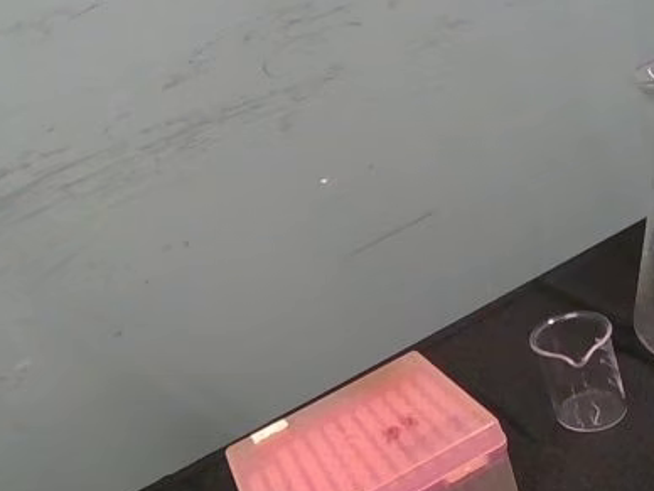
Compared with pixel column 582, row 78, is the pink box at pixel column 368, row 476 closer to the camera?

yes

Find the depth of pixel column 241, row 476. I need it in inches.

around 12.5 inches

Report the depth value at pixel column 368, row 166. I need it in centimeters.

around 67.7 centimeters

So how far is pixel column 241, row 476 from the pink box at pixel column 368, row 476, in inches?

around 2.7 inches

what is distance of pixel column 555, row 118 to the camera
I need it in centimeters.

around 74.1 centimeters

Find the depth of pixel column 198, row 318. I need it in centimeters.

around 65.1 centimeters

